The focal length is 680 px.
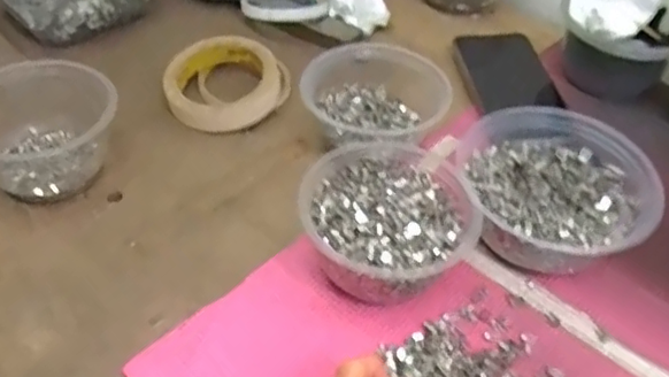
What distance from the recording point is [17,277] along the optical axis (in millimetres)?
468

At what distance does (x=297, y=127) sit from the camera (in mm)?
585

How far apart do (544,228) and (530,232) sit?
1.3 cm

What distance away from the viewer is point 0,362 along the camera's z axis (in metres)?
0.424

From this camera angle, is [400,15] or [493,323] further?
[400,15]

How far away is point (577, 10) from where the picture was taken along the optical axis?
1.909 ft

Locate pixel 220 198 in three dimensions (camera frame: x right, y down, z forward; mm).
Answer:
(-89, 8, 532)

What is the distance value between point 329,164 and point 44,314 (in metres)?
0.213

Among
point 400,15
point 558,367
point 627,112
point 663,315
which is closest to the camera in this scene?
point 558,367

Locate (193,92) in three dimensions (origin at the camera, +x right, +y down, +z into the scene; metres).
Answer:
(-0.127, -0.087, 0.618)

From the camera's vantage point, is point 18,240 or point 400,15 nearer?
point 18,240

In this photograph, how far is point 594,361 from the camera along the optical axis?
43.6cm

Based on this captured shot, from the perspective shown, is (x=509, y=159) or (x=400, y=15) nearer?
(x=509, y=159)

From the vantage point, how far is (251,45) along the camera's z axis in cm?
61.6

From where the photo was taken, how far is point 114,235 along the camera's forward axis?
1.647 feet

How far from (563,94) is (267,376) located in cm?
40.2

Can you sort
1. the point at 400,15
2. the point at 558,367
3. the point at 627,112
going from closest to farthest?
the point at 558,367, the point at 627,112, the point at 400,15

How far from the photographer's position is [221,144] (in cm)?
58.0

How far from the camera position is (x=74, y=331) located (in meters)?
0.446

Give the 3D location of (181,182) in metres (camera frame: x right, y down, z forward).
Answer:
(-0.122, -0.005, 0.542)

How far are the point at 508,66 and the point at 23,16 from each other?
0.507 meters

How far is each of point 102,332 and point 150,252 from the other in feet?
0.226

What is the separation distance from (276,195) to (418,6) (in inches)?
12.23
